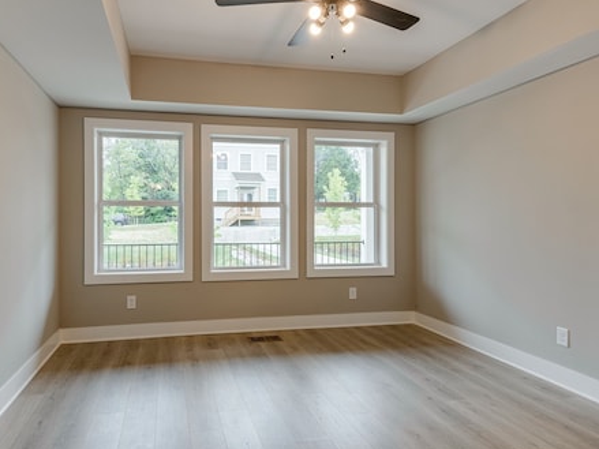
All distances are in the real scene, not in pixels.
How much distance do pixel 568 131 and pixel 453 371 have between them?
1969mm

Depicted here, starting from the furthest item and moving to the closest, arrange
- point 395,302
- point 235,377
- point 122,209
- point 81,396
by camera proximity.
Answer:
point 395,302 > point 122,209 > point 235,377 > point 81,396

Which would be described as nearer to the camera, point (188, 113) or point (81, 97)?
point (81, 97)

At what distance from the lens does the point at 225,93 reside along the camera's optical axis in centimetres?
362

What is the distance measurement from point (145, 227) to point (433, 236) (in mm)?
3088

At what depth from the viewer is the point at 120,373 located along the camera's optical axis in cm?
290

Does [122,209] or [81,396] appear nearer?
[81,396]

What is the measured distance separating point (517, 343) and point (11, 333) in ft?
12.6

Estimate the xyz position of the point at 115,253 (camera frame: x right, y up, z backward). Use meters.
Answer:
(-1.91, -0.29, -3.81)

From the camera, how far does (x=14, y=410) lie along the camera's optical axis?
226 centimetres

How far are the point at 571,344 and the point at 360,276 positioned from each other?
1.96 meters

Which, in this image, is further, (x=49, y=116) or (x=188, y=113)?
(x=188, y=113)

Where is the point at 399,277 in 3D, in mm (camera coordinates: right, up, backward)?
(1111, -612, -4685)

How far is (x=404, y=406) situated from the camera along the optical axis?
8.70 feet

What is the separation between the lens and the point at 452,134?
4.15 meters

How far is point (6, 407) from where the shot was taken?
7.46ft

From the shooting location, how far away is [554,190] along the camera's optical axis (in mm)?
3162

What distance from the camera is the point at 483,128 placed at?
3757mm

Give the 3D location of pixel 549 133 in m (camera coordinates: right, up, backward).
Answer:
(1.84, 0.69, -3.19)

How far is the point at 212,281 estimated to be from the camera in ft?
13.2

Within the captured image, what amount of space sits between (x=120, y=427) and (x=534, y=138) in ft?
11.7

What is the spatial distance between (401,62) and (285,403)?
3176 millimetres

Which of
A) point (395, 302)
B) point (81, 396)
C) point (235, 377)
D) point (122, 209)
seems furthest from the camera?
point (395, 302)
